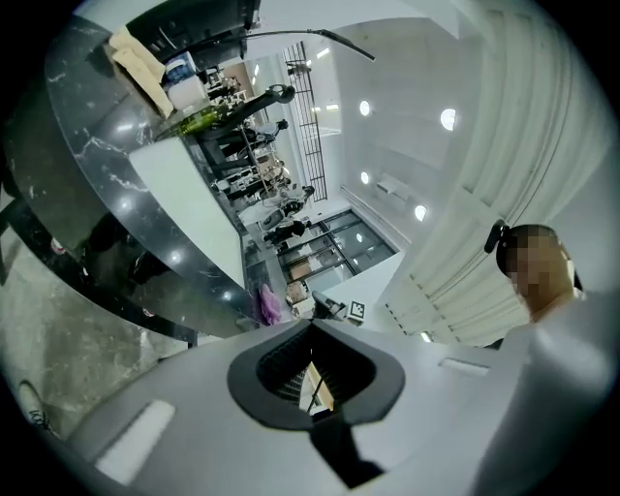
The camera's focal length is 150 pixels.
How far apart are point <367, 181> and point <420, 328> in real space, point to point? 5.74 metres.
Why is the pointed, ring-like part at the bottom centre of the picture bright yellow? It is not yellow; it is black.
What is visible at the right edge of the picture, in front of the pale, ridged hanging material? A person with a pixelated face
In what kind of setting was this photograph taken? It was taken in a large indoor room with ceiling lights and several people in the background.
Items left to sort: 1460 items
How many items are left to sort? 1460 items
